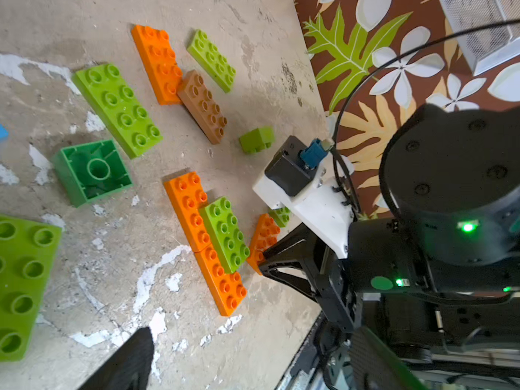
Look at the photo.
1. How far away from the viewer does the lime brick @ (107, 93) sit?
Roughly 17.9 centimeters
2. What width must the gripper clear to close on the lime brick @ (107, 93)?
Roughly 3.0 centimeters
